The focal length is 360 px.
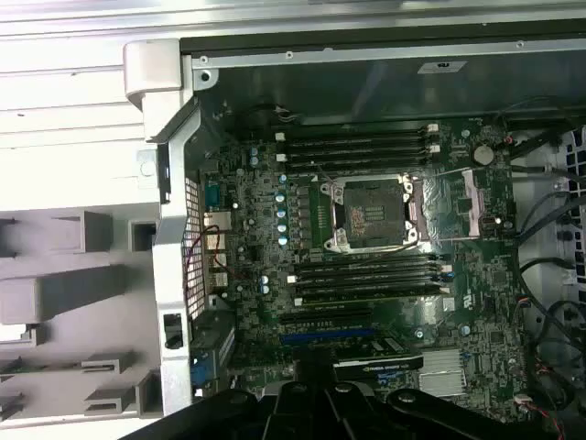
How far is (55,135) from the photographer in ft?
1.228

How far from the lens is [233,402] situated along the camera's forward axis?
106mm

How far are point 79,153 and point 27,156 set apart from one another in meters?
0.053

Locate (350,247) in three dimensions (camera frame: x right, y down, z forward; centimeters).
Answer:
(5.6, 2.3, 35.6)

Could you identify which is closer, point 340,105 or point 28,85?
point 340,105

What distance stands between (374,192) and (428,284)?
105 millimetres

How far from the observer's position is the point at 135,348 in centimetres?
36.2

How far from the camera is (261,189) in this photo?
0.358m

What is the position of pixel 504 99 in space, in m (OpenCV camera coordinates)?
(0.190, -0.112, 0.321)

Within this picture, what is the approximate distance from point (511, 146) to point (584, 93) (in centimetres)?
7.2

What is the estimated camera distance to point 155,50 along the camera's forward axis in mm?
208

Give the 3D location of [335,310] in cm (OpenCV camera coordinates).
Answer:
(4.2, 8.4, 35.4)

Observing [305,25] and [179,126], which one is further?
[305,25]

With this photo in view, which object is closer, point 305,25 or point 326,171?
point 326,171

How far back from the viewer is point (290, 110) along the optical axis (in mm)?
322

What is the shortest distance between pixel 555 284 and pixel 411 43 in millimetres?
310

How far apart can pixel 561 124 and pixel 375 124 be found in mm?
196

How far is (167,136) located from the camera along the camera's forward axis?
21.9cm

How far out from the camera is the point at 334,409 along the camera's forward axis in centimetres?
10.5

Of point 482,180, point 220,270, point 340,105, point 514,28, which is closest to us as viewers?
point 514,28

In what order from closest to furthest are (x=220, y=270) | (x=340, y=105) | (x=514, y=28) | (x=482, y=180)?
(x=514, y=28) → (x=340, y=105) → (x=220, y=270) → (x=482, y=180)

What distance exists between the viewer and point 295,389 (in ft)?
0.372

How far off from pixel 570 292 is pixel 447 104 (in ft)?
0.780
